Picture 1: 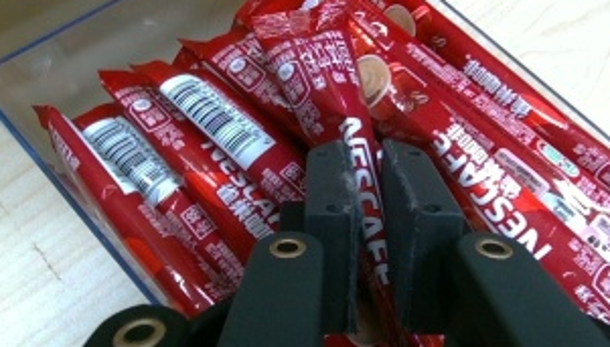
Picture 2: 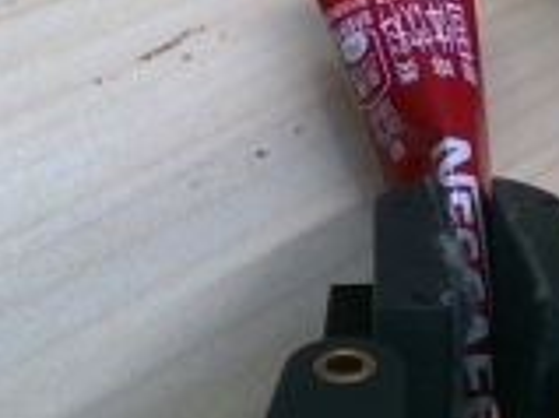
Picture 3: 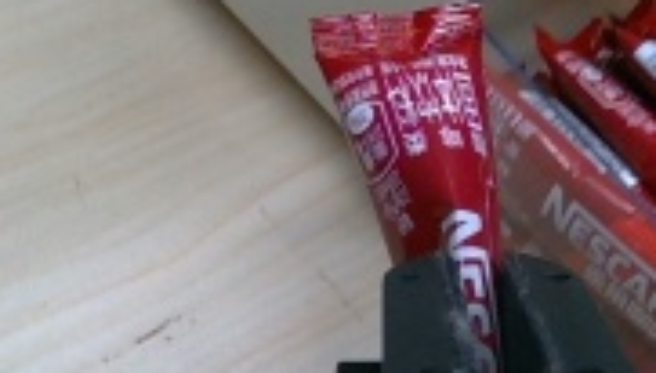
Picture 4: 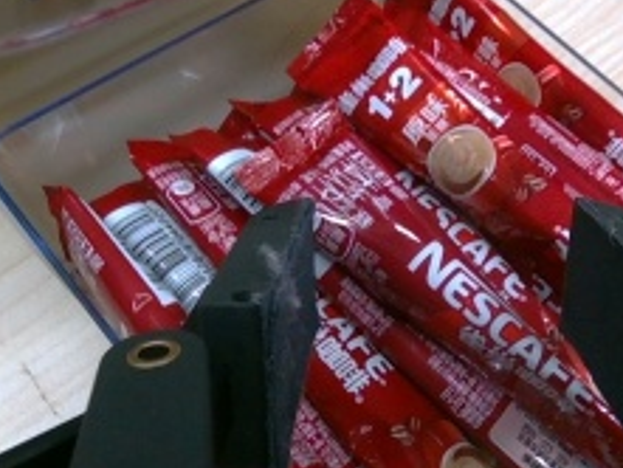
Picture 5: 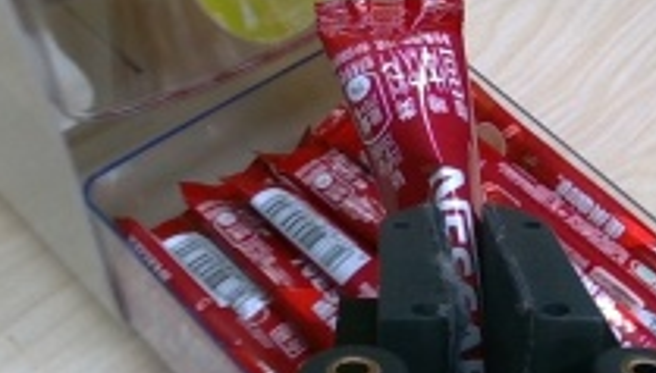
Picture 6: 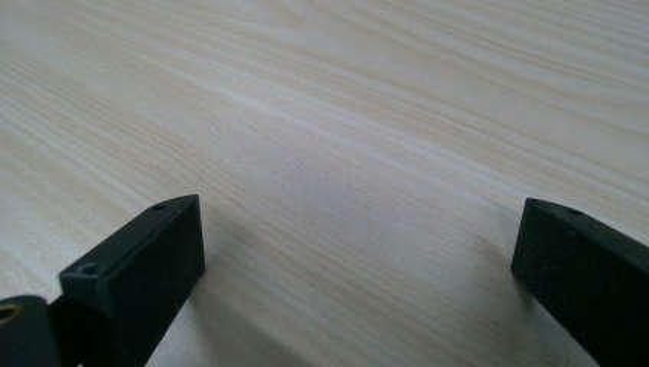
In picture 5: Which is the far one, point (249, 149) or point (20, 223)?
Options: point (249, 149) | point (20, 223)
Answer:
point (20, 223)
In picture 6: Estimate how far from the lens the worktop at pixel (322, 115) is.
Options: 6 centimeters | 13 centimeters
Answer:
13 centimeters
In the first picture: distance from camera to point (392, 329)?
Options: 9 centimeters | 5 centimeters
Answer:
9 centimeters
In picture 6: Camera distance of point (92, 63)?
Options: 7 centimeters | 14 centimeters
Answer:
14 centimeters
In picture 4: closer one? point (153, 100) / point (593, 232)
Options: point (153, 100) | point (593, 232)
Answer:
point (593, 232)
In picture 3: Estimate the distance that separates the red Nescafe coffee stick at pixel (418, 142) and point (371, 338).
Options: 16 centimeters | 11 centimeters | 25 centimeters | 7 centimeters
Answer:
11 centimeters
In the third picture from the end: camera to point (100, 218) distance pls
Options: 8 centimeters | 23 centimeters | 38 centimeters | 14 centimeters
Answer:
14 centimeters
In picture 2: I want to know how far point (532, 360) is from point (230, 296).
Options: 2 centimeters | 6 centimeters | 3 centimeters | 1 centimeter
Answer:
6 centimeters
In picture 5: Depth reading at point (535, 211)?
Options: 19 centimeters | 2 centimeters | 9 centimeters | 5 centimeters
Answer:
19 centimeters
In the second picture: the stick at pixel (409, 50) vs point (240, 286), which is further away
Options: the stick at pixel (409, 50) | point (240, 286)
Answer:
point (240, 286)
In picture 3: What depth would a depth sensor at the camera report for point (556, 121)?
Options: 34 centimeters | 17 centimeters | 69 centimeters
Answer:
17 centimeters
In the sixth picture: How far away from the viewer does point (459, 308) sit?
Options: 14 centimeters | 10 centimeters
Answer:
10 centimeters
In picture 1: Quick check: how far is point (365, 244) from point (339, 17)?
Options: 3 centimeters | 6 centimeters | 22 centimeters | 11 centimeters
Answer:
6 centimeters
